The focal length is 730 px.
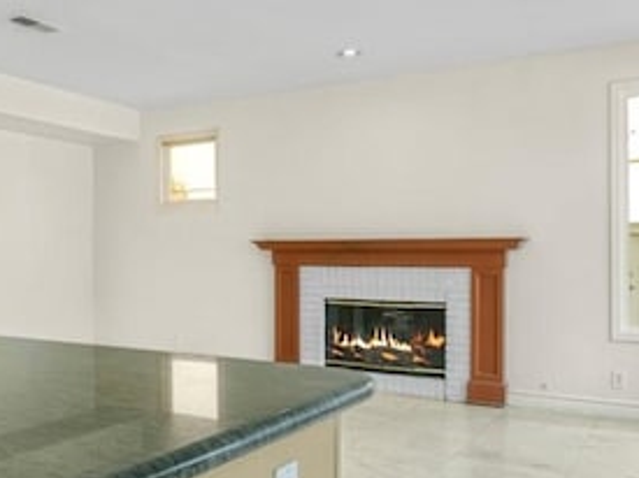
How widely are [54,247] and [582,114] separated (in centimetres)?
469

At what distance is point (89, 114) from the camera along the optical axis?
6486 mm

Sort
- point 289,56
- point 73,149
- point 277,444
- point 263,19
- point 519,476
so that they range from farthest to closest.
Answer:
1. point 73,149
2. point 289,56
3. point 263,19
4. point 519,476
5. point 277,444

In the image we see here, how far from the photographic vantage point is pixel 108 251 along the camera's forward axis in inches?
285

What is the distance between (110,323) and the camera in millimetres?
7185

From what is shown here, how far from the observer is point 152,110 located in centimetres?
700

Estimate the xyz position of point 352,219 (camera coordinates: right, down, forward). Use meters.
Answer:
(0.24, -0.16, 6.14)

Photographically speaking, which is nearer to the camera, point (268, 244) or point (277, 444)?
point (277, 444)

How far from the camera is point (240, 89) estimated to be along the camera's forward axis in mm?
6341

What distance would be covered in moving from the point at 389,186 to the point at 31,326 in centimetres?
353

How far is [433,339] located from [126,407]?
4.90m

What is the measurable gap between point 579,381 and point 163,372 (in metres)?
4.49

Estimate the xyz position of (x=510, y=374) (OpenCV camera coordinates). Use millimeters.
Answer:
(1348, 997, 5516)

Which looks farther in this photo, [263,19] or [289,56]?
[289,56]

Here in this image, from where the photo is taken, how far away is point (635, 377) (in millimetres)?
5153

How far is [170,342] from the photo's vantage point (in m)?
6.87

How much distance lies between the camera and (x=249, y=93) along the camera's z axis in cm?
650

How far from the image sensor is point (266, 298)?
21.3 ft

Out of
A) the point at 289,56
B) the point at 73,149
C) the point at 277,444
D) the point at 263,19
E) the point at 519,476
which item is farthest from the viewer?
the point at 73,149

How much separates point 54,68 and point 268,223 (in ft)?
7.32

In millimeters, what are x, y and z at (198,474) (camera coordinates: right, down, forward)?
(-153, 297, 889)

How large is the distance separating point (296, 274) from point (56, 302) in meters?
2.46
